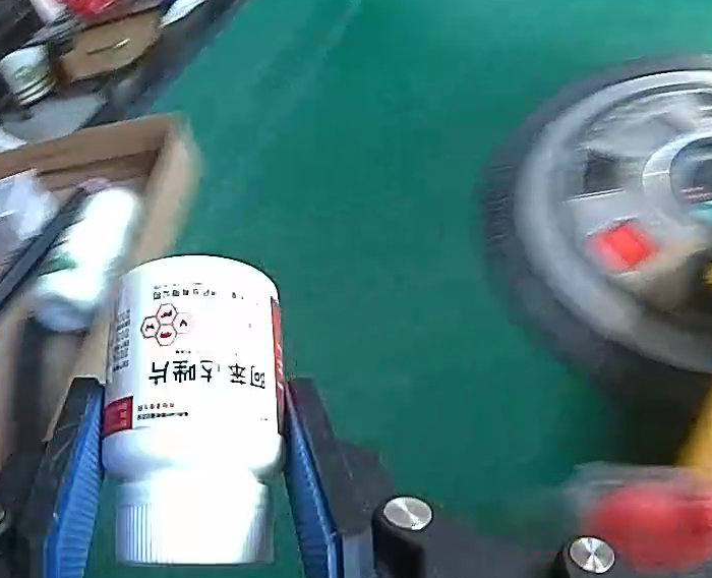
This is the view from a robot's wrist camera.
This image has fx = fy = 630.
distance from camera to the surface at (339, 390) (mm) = 241
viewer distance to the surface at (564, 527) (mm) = 182
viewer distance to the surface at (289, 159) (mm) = 359
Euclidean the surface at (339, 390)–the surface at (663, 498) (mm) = 131
